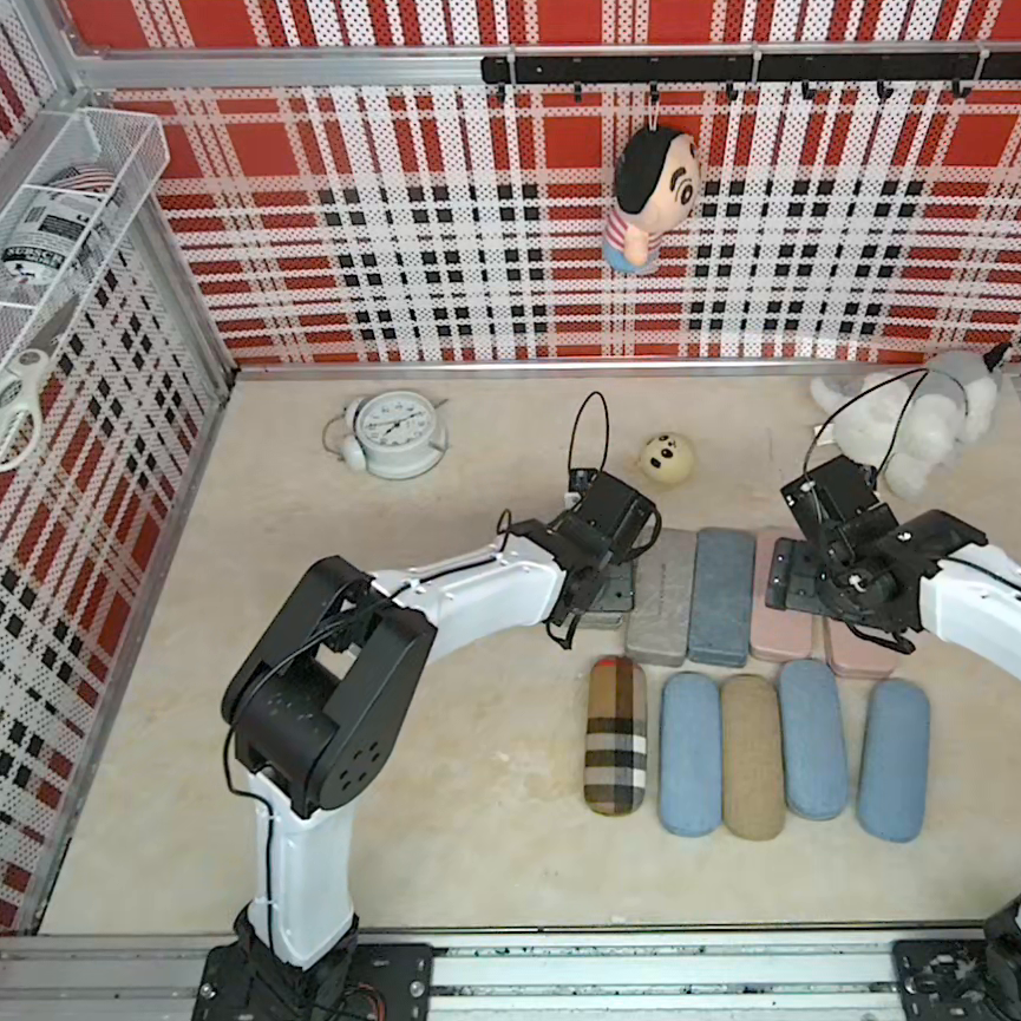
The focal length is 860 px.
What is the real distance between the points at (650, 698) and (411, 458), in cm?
42.7
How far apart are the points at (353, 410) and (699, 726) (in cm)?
59.1
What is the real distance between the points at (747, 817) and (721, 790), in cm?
3.4
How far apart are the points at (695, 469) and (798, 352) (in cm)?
28.7
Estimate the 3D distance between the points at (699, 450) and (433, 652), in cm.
67.2
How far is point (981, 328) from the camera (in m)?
1.236
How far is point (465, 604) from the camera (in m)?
0.580
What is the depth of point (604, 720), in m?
0.873
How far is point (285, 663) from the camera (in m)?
0.524
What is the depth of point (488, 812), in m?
0.857
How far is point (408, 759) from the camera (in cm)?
87.6
